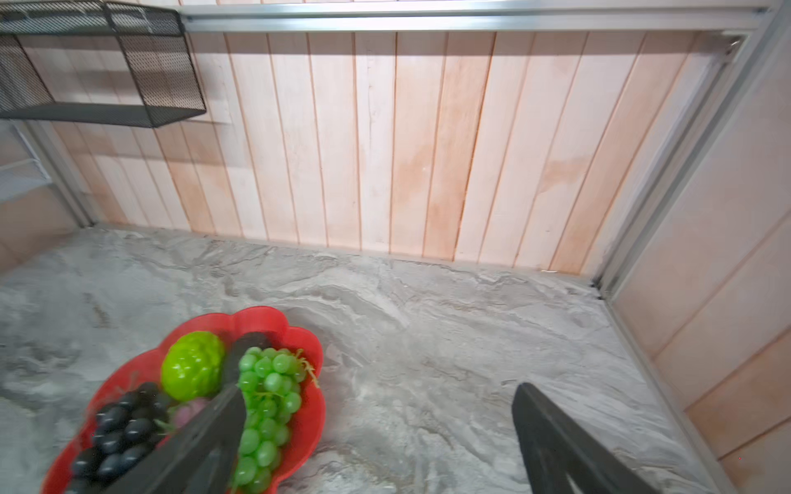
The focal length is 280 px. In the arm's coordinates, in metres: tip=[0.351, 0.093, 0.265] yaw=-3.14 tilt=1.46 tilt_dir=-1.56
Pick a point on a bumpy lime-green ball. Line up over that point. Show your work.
Bumpy lime-green ball: at (196, 354)
Where the gripper would land: below the image
Gap right in the image ~ -0.204 m
Gap up in the image ~ 0.145 m
Image right, in the arm's axes = (cos(yaw), sin(yaw)) = (cos(-3.14), sin(-3.14)) = (-1.000, -0.002)
Image up, in the arm's axes = (-sin(yaw), cos(yaw)) = (0.002, -1.000)
Move = gap right * image right + gap up * image up = -0.204 * (-1.000, -0.002) + 0.145 * (0.002, -1.000) = (0.204, -0.145) m
Target = tip + move = (0.351, 0.093) + (0.204, -0.145) = (0.555, -0.052) m
Distance to move = sqrt(0.204**2 + (-0.145)**2) = 0.250 m
Lined up already (within 0.02 m)? 0.250 >= 0.02, so no
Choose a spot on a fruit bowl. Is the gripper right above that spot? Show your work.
Fruit bowl: at (265, 320)
Where the gripper would land: below the image
Gap right in the image ~ -0.157 m
Gap up in the image ~ 0.217 m
Image right, in the arm's axes = (cos(yaw), sin(yaw)) = (cos(-3.14), sin(-3.14)) = (-1.000, -0.002)
Image up, in the arm's axes = (-sin(yaw), cos(yaw)) = (0.002, -1.000)
Move = gap right * image right + gap up * image up = -0.157 * (-1.000, -0.002) + 0.217 * (0.002, -1.000) = (0.157, -0.217) m
Target = tip + move = (0.351, 0.093) + (0.157, -0.217) = (0.508, -0.124) m
Distance to move = sqrt(0.157**2 + (-0.217)**2) = 0.268 m
Lined up (within 0.02 m)? 0.268 >= 0.02, so no
